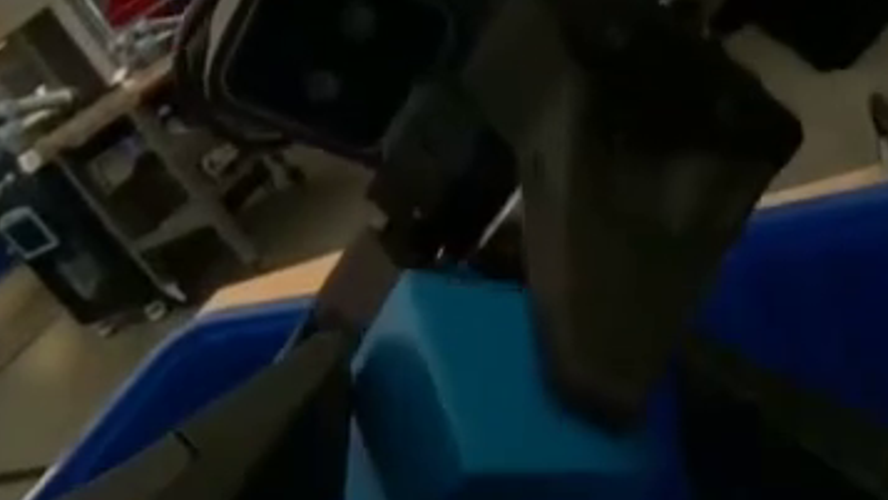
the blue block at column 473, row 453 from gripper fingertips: 0.022 meters
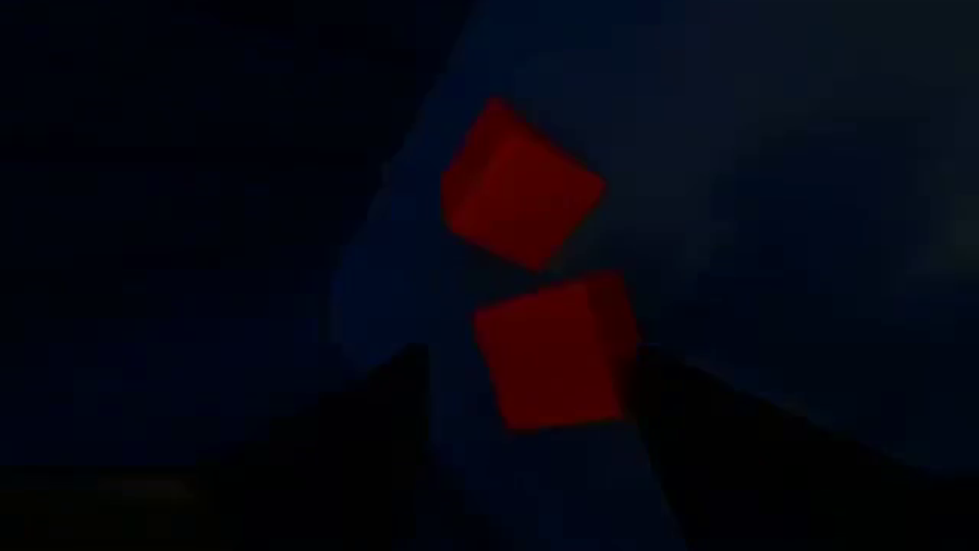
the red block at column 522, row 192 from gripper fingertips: 0.038 meters
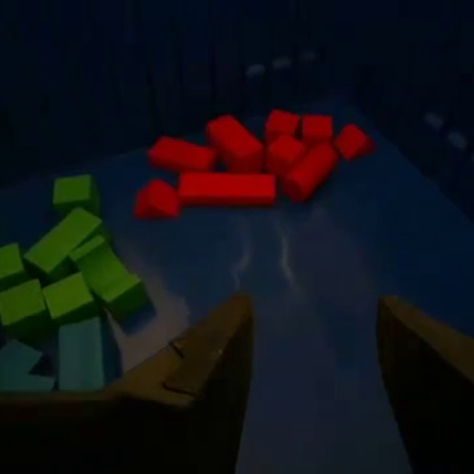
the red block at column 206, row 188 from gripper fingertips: 0.308 meters
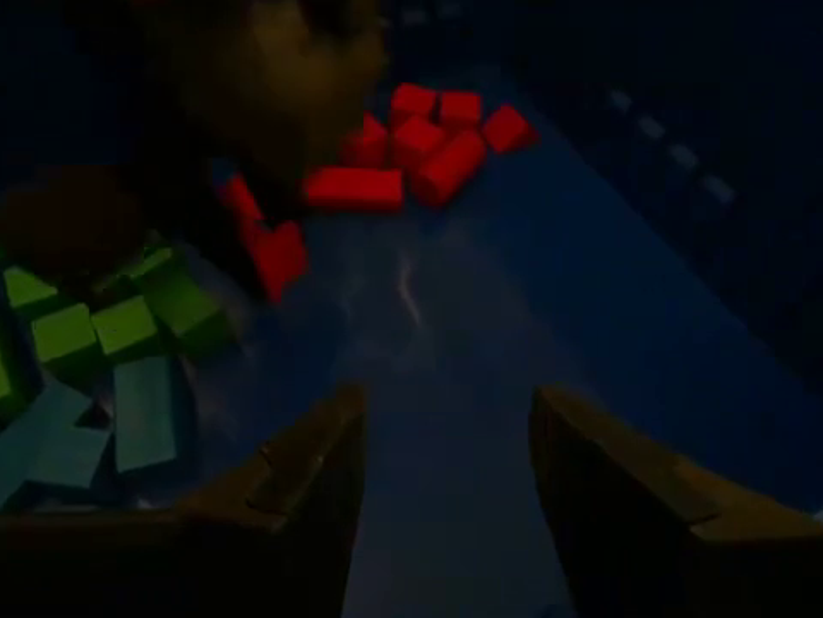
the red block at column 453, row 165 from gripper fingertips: 0.316 meters
